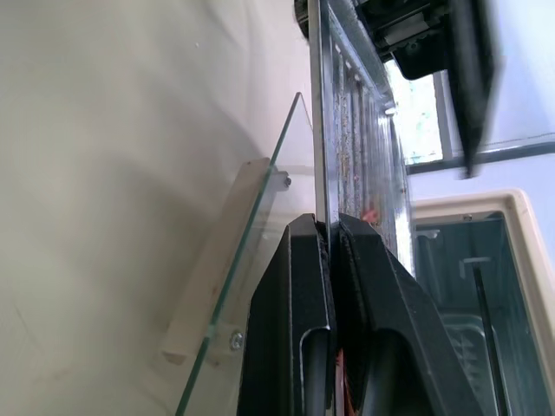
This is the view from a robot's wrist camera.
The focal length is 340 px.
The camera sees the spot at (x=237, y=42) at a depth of 0.306 m.
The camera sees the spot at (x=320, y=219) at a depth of 0.080 m.
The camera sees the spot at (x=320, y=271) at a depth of 0.066 m.
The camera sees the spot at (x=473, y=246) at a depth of 0.324 m.
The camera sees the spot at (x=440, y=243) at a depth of 0.336 m.
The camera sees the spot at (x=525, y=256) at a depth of 0.240 m.
